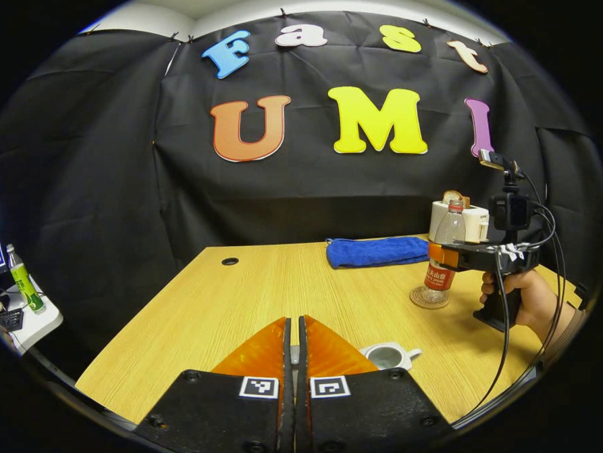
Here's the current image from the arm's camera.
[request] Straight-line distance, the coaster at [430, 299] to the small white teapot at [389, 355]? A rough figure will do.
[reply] 21 cm.
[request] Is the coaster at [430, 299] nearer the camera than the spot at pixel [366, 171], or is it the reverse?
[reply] The coaster at [430, 299].
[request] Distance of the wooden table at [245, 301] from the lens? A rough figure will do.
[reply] 40 cm.
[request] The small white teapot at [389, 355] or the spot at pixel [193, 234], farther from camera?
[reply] The spot at pixel [193, 234].
